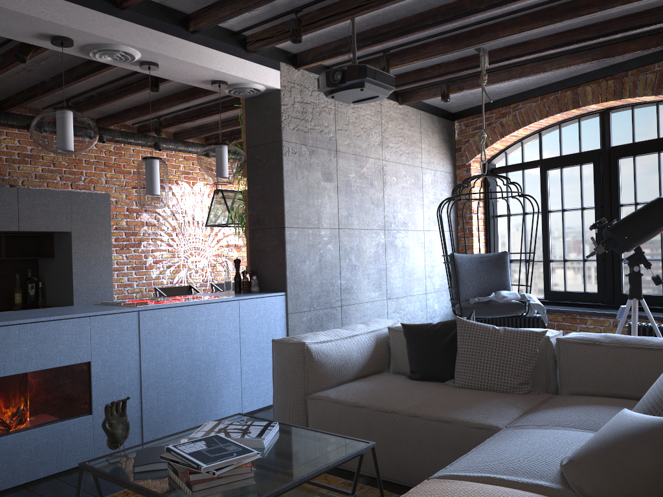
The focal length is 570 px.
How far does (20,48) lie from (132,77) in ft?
3.96

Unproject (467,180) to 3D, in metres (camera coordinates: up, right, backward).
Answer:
(0.59, 1.10, -4.67)

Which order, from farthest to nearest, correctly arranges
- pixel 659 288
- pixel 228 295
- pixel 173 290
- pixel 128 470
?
1. pixel 659 288
2. pixel 173 290
3. pixel 228 295
4. pixel 128 470

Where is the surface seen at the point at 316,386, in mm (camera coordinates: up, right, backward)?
(-738, -84, -3164)

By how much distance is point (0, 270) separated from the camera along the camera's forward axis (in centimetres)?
564

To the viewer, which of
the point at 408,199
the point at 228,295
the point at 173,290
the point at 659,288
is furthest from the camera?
the point at 659,288

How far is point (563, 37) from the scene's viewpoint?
4.27 meters

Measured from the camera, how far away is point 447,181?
6.56 m

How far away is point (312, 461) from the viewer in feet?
6.53

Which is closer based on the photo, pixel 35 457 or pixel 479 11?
pixel 35 457

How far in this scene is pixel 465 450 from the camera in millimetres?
2531

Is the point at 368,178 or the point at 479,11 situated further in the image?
the point at 368,178

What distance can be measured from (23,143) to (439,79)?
4.18 metres

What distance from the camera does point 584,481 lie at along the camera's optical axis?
165 cm

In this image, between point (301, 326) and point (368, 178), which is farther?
point (368, 178)

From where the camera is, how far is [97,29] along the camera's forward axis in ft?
10.7

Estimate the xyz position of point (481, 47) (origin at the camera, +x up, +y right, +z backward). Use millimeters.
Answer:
(1624, 1189, -4555)

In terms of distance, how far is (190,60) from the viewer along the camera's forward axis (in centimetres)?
377

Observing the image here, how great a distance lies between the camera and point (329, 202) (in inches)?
192

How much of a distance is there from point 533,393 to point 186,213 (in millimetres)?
5448

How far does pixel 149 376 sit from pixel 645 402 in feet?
8.74

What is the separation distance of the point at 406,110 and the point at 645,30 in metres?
2.25

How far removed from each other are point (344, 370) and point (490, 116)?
408cm
